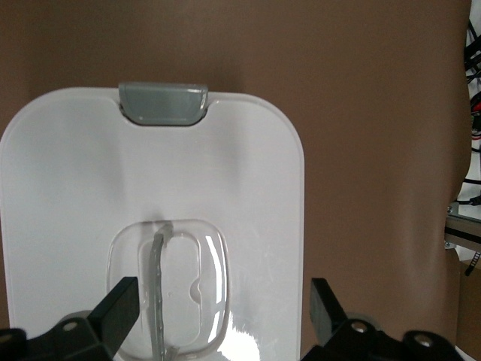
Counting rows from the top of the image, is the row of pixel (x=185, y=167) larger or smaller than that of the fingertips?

smaller

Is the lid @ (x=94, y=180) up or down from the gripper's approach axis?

up

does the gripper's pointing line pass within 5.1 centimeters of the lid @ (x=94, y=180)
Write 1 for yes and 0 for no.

0

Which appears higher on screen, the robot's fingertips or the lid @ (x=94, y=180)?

the lid @ (x=94, y=180)

